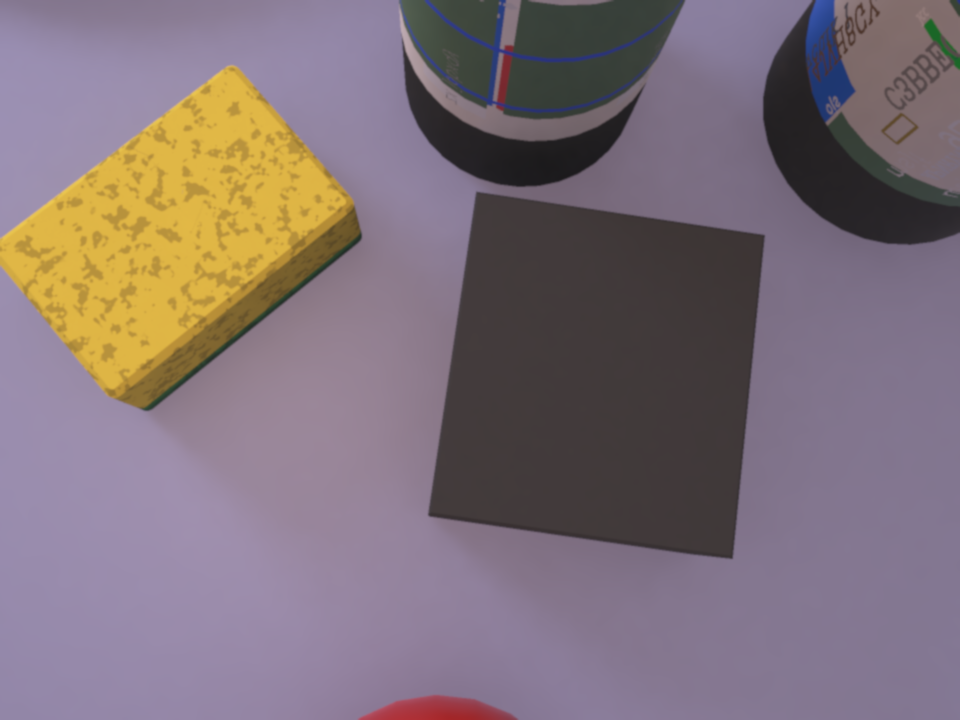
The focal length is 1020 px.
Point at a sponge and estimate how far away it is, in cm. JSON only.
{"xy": [181, 241], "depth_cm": 28.4}
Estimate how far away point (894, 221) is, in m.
0.31
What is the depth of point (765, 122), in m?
0.33
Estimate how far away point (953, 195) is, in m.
0.28
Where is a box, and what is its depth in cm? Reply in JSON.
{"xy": [600, 377], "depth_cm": 27.4}
